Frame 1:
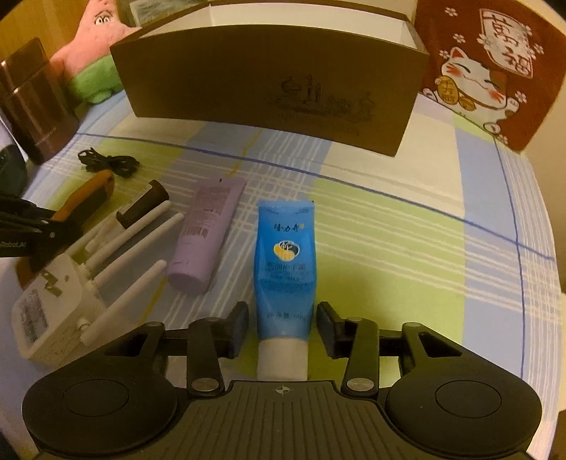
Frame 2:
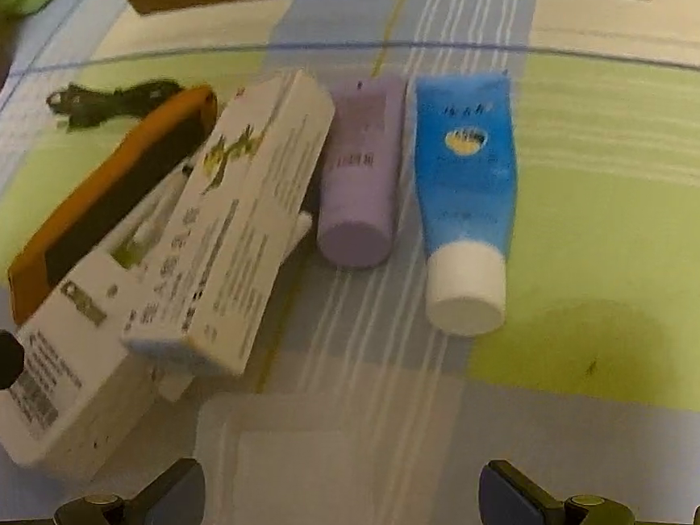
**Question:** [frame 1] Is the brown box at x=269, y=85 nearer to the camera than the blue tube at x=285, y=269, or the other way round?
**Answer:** The blue tube.

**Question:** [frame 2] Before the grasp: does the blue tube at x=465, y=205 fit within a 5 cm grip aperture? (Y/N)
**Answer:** Y.

